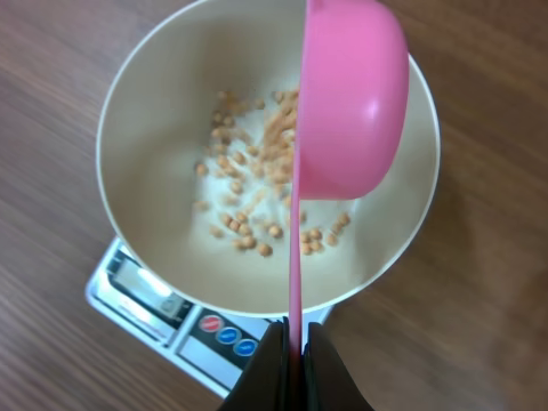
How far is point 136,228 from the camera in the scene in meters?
0.191

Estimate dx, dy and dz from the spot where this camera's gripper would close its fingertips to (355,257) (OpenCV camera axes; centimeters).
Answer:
(4.0, -0.6, 10.9)

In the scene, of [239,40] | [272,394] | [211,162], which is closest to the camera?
[272,394]

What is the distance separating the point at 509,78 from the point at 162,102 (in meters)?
0.261

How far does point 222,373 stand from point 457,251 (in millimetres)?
186

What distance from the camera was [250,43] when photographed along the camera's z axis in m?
0.219

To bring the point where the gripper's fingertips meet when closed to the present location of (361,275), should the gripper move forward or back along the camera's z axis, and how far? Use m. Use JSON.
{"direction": "forward", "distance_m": 0.081}

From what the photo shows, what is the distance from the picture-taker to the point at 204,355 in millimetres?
252

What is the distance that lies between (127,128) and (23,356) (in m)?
0.201

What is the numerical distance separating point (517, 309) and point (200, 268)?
0.222 m

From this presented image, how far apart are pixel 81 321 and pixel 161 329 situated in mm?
69

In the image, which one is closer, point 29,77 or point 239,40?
point 239,40

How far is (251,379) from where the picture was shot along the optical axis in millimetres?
65

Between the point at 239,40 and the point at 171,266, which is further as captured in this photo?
the point at 239,40

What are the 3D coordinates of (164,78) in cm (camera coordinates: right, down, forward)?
(-6.1, -7.2, 21.3)

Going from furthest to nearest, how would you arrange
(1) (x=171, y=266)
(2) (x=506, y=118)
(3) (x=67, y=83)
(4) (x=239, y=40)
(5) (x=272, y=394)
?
1. (3) (x=67, y=83)
2. (2) (x=506, y=118)
3. (4) (x=239, y=40)
4. (1) (x=171, y=266)
5. (5) (x=272, y=394)

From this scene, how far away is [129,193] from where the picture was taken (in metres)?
0.199

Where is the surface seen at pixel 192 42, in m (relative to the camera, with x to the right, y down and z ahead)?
(-0.045, -0.091, 0.209)

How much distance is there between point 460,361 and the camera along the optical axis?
250 millimetres

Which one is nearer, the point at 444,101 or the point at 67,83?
the point at 444,101

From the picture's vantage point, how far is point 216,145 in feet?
0.821

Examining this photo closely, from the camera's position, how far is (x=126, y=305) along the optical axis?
0.262 metres

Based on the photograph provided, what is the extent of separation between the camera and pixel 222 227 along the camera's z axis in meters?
0.238

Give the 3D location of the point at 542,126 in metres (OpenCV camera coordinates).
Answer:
(0.207, -0.061, 0.271)

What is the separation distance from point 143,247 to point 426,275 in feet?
0.631

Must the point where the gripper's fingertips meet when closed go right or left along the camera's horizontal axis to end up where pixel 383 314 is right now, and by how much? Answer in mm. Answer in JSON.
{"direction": "right", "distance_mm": 73}

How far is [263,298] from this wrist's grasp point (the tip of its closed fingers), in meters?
0.094
